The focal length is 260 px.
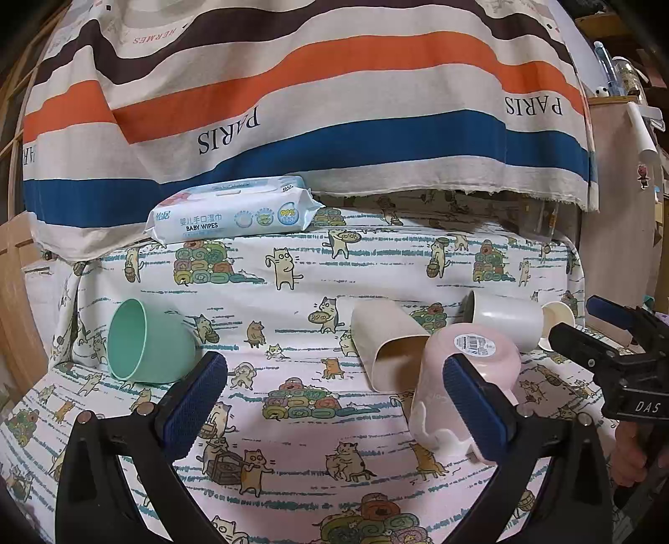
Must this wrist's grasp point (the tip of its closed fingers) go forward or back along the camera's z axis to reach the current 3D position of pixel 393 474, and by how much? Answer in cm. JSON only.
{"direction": "forward", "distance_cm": 2.1}

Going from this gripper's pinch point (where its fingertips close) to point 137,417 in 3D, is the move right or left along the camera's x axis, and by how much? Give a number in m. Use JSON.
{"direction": "left", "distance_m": 0.063}

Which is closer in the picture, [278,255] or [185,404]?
[185,404]

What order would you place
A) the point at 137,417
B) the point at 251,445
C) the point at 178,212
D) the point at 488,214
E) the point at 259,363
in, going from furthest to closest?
the point at 488,214, the point at 259,363, the point at 178,212, the point at 251,445, the point at 137,417

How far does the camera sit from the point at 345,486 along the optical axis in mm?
143

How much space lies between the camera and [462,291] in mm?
344

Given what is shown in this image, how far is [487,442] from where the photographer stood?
0.060 metres

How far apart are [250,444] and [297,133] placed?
37.2 cm

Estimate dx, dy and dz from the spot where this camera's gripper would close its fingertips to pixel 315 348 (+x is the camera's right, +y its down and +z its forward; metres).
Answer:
(-0.022, 0.054, 0.196)

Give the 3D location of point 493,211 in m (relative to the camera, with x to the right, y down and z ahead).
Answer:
(0.365, -0.156, 0.488)

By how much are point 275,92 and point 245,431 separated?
40.9cm

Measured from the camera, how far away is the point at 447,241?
320mm

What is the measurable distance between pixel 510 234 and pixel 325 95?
0.388 metres

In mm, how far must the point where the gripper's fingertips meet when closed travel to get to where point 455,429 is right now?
124

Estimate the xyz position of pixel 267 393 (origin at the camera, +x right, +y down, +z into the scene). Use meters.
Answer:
(-0.069, 0.120, 0.245)

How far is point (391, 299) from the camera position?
33.1 centimetres

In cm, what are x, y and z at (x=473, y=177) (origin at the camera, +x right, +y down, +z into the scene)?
(18.1, -13.1, 27.5)

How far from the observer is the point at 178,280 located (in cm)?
26.8

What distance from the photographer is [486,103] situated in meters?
0.243

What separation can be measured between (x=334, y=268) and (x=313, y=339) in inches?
3.93

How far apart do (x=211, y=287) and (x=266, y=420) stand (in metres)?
0.164

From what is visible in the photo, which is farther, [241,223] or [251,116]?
[251,116]

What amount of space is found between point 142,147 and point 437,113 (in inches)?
16.52

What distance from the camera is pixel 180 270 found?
267 mm

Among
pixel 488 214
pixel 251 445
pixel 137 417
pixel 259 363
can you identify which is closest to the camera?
pixel 137 417

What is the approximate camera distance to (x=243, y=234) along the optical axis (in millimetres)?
283
